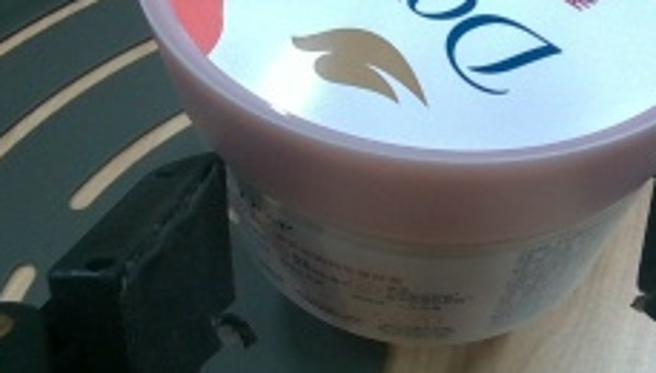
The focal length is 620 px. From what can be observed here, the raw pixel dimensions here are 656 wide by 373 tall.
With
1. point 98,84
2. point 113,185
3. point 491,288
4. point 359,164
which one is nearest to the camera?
point 359,164

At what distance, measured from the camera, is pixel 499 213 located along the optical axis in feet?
0.24

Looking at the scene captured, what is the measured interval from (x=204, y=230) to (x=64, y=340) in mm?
23

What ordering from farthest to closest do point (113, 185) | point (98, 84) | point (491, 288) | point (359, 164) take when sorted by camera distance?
point (98, 84) > point (113, 185) > point (491, 288) > point (359, 164)

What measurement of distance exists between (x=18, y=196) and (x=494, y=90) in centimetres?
18.1

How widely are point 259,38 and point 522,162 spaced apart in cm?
3.5

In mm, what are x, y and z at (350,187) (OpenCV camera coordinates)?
(3, 0, 73)

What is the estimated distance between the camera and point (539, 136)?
0.07 meters

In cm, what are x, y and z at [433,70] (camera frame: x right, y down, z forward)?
(1.3, -1.4, 7.2)

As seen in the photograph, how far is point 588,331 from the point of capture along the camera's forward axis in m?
0.16

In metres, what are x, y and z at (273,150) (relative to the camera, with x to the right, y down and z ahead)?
(-0.006, -0.004, 0.075)

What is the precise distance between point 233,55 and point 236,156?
16mm

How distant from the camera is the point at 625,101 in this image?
0.07 metres

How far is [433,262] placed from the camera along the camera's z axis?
0.276ft

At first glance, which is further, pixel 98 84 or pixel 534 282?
pixel 98 84

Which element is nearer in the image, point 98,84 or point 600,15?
point 600,15

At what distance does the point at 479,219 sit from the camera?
0.244ft

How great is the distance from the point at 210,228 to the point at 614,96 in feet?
0.18

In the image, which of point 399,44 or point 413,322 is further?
point 413,322

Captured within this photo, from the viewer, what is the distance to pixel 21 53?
24.1 cm

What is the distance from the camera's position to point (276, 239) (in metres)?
0.10

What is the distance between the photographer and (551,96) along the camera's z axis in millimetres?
69

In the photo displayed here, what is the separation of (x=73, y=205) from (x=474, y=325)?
0.15 m
